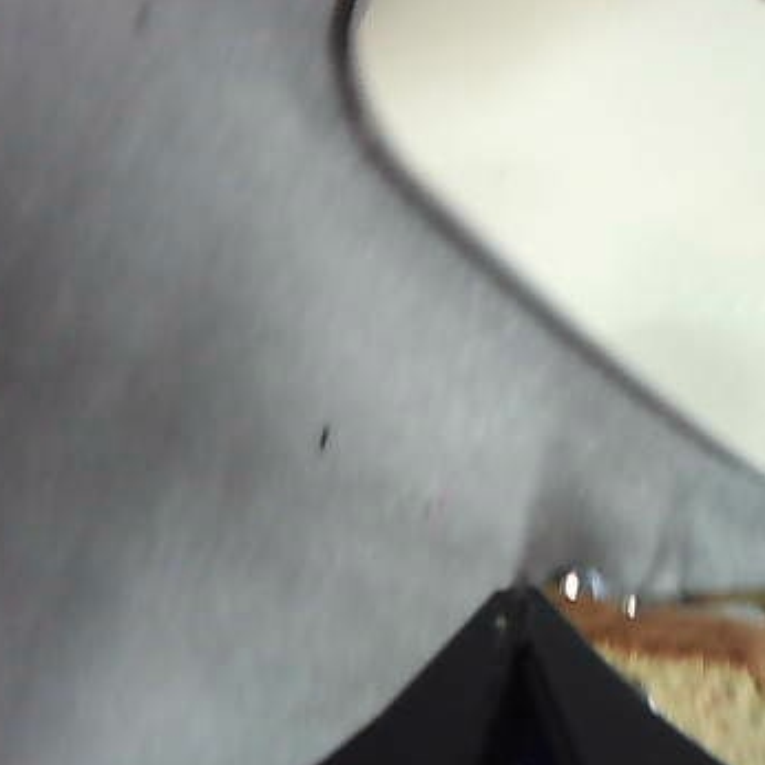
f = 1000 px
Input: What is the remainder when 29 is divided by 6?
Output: The remainder is five.
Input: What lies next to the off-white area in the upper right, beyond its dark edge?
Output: A smooth grey surface lies next to it.
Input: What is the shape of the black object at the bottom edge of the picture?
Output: It is roughly triangular, with its point facing upwards.
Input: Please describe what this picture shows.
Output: The picture is a blurry close-up of a smooth grey surface beside a pale, off-white area with a dark border, with a black pointed object and a brown and tan speckled area near the bottom.
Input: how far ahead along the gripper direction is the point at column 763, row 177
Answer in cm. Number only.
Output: 14.2
